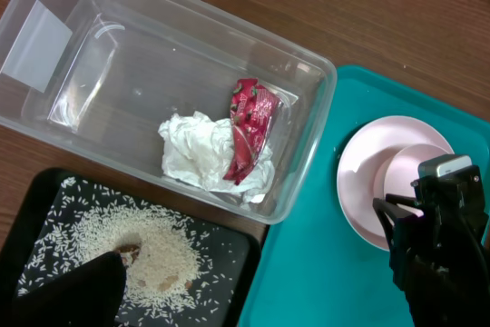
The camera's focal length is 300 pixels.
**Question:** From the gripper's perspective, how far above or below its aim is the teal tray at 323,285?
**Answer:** Around 249 millimetres down, I think.

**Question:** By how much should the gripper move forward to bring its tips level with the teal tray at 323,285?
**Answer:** I'd say 214 millimetres.

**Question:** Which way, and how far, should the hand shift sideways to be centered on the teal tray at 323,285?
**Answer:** Maybe 77 millimetres right.

